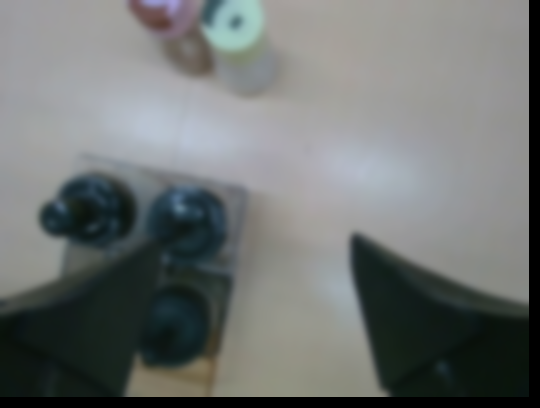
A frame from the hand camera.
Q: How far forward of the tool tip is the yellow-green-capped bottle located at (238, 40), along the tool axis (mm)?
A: approx. 163 mm
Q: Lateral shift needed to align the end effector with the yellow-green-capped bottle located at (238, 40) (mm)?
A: 14 mm left
